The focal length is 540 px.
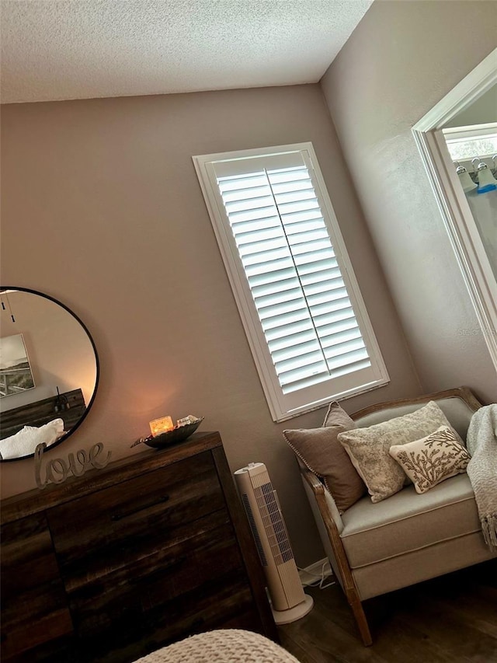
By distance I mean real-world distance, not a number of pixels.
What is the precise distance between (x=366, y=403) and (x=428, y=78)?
6.04 feet

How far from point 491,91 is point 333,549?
3048 millimetres

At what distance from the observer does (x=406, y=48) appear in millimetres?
2852

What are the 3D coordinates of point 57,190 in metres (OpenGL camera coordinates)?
(-1.08, 0.80, -3.04)

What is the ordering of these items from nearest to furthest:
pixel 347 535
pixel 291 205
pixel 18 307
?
pixel 347 535 < pixel 18 307 < pixel 291 205

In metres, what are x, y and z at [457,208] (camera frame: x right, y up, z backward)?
(1.13, 0.66, -2.90)

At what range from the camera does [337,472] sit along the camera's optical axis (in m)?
2.66

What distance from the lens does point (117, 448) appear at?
2877 mm

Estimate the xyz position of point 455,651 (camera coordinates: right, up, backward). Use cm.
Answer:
(78, -120, -203)

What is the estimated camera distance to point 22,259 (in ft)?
9.53

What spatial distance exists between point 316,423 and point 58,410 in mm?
1465

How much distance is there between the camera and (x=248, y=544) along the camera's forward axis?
250 cm

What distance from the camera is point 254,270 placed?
3.29 m

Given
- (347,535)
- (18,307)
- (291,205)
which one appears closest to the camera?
(347,535)

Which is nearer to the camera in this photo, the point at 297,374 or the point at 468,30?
the point at 468,30

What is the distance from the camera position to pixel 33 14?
2.36 metres

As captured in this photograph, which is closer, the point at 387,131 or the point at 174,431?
the point at 174,431

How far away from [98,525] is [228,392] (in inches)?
42.6

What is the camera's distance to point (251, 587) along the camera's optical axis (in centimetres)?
246

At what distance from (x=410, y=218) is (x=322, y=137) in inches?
36.6

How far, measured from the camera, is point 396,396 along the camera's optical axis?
341 centimetres

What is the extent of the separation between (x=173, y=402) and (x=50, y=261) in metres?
1.03

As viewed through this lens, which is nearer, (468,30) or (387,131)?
(468,30)
